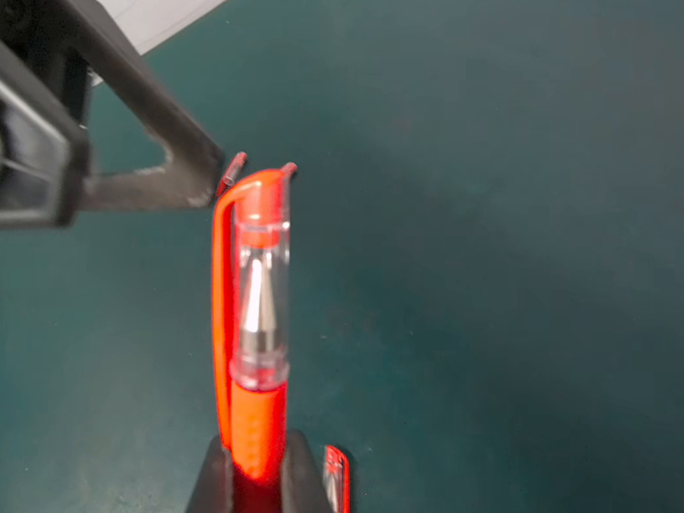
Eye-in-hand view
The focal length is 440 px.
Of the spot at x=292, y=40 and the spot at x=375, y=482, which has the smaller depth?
spot at x=375, y=482
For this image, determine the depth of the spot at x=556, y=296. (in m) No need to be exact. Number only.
0.31
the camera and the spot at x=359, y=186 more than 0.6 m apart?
no
